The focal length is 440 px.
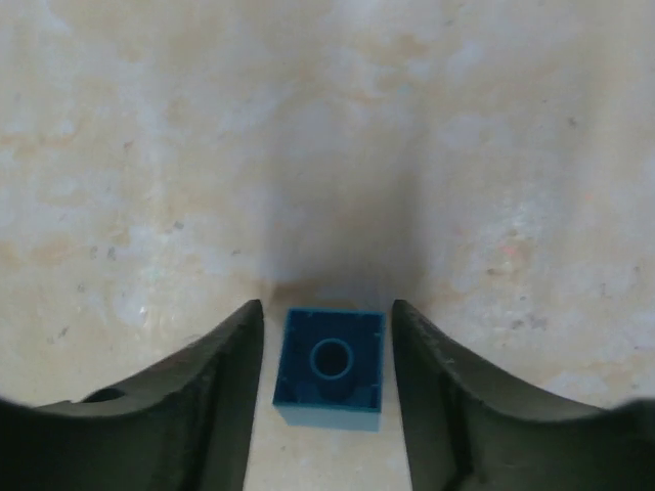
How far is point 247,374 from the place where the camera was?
0.112 meters

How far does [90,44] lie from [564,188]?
161mm

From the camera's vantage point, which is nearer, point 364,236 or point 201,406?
point 201,406

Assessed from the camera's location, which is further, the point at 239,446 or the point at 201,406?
the point at 239,446

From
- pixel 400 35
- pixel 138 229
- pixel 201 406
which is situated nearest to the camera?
pixel 201 406

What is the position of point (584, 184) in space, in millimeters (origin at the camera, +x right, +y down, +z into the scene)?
(81, -19, 135)

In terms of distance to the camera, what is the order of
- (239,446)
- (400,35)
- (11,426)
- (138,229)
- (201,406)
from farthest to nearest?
(138,229), (400,35), (239,446), (201,406), (11,426)

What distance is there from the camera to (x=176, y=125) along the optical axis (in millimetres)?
149

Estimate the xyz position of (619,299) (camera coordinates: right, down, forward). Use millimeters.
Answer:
(95, 18, 140)

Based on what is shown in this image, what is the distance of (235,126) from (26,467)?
0.405 feet

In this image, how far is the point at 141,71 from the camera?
148 millimetres

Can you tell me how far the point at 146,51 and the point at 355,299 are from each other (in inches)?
4.23

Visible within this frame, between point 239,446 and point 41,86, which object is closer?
point 239,446

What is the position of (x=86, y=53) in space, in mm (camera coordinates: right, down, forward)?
(-80, -64, 149)

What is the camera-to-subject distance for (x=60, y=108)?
15.4 centimetres

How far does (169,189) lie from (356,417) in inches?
3.83

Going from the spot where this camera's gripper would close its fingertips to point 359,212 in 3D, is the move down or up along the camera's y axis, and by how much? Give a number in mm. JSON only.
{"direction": "up", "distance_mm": 32}

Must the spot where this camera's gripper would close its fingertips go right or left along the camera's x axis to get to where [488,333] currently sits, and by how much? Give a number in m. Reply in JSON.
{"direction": "right", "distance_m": 0.054}

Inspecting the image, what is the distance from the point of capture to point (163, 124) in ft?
0.492

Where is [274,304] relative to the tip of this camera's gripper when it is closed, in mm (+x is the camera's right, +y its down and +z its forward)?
(-19, -1, 7)

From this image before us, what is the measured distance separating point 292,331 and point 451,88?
8.9cm

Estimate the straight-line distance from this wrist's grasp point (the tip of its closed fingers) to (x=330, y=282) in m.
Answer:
0.009

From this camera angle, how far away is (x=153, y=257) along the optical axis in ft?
0.523

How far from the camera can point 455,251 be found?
0.474ft

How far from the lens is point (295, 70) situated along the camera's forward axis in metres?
0.141

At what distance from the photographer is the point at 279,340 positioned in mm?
159

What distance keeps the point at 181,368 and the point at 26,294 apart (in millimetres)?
117
